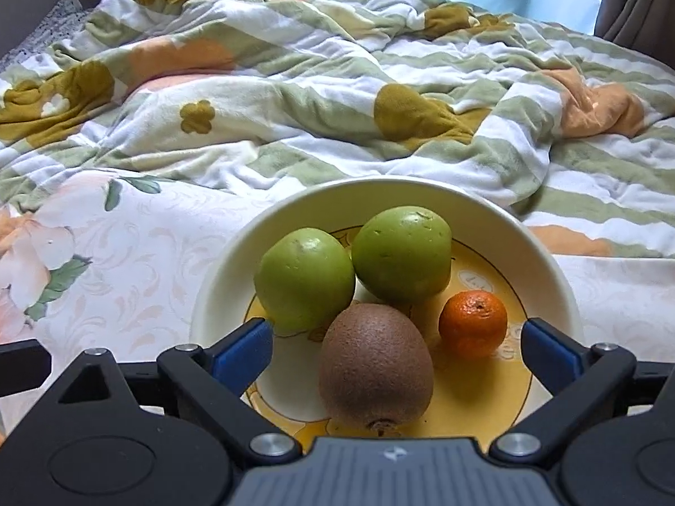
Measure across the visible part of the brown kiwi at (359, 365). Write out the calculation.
Physical size ~ 5.0 cm
Opposite edges: (319, 363), (433, 371)
Apparent size = sqrt((433 - 319)**2 + (371 - 363)**2) = 114 px
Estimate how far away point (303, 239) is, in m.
0.203
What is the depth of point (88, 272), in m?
0.240
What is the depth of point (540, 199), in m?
0.564
